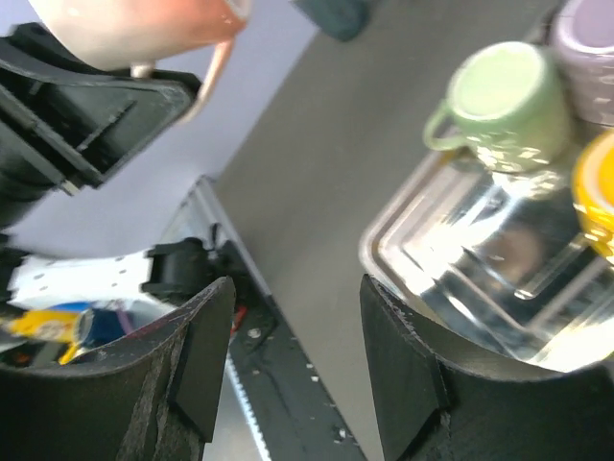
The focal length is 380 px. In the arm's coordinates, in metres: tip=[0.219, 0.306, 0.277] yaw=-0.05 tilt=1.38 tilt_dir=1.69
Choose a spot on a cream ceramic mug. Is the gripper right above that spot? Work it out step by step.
Cream ceramic mug: at (111, 34)
Going straight down, the gripper lands at: (492, 353)
Offset right in the picture: about -0.060 m
Offset up in the picture: about 0.125 m
Picture right, in the arm's axes = (cos(yaw), sin(yaw)) = (cos(-0.05), sin(-0.05)) = (0.999, -0.050)
Picture up, in the arm's axes = (-sin(yaw), cos(yaw)) = (0.050, 0.999)
Move = offset right * picture right + offset up * picture up = -0.060 * (0.999, -0.050) + 0.125 * (0.050, 0.999) = (-0.054, 0.128) m
Target = tip + move = (0.219, 0.306) + (-0.054, 0.128) = (0.165, 0.434) m
Distance to move = sqrt((-0.054)^2 + 0.128^2) = 0.139 m
Lined up (within 0.02 m)? 0.139 >= 0.02, so no
